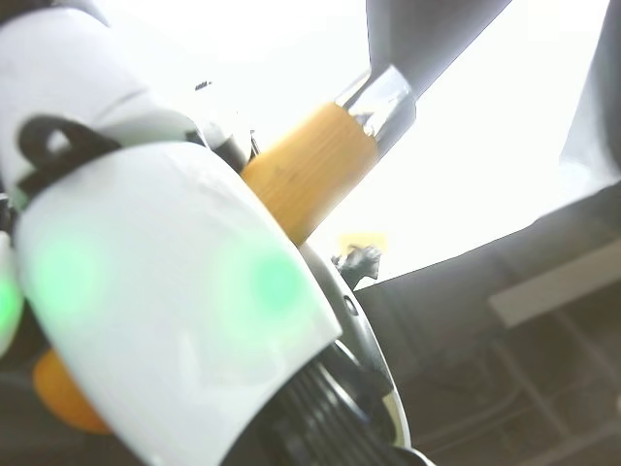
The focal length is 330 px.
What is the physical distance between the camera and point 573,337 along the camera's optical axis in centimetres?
165.8

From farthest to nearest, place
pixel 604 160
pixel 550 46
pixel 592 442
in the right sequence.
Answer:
pixel 592 442 → pixel 604 160 → pixel 550 46

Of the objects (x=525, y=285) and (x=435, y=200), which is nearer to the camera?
(x=435, y=200)

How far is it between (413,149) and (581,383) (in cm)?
178.5

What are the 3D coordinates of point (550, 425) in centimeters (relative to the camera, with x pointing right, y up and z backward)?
(113.5, -81.7, -155.3)

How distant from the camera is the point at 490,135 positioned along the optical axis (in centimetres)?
46.8

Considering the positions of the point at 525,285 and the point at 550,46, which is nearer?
the point at 550,46

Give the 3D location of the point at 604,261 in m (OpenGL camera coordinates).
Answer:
(1.470, 0.001, -1.630)

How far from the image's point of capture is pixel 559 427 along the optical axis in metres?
1.53

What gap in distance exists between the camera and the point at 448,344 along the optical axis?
1876mm

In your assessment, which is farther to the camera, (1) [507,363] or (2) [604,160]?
(1) [507,363]

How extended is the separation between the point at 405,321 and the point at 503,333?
0.55 metres

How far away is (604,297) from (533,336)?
16.48 inches

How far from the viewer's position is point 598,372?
5.096 ft

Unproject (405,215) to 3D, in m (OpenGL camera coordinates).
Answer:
(0.142, 0.081, -0.559)

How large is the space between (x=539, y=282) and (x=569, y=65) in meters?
1.58

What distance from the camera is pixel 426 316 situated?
1931 mm

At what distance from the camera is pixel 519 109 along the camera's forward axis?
1.451ft

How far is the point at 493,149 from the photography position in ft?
1.61

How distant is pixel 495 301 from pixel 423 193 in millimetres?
1492

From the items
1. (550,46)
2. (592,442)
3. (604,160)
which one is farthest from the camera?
(592,442)

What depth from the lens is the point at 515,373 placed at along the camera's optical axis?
1715mm

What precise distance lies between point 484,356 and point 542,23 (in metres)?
1.79
